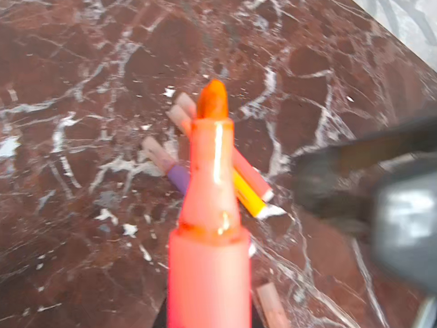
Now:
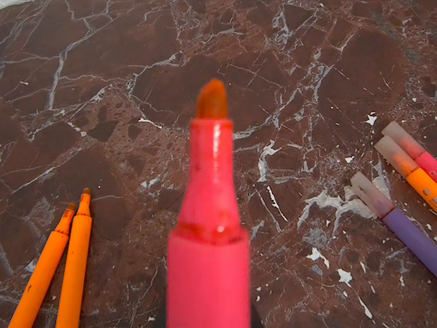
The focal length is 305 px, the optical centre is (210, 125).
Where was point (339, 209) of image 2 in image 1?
[132, 171]
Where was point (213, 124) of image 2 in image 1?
moved
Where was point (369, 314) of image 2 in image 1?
[148, 258]
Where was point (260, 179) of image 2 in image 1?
[55, 150]
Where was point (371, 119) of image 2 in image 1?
[169, 92]
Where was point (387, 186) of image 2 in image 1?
[175, 148]
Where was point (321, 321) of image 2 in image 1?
[103, 274]
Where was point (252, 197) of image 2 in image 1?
[44, 168]
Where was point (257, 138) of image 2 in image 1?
[56, 110]
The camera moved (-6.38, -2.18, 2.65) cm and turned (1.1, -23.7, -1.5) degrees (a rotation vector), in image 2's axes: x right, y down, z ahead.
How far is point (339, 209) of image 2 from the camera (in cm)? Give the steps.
Same point in image 1: (132, 171)
Lens distortion: small, but non-square pixels can throw off triangulation
Estimated depth ≈ 25.7 cm
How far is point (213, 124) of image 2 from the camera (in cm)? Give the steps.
Same point in image 1: it moved, so can't triangulate
Estimated depth ≈ 5.5 cm
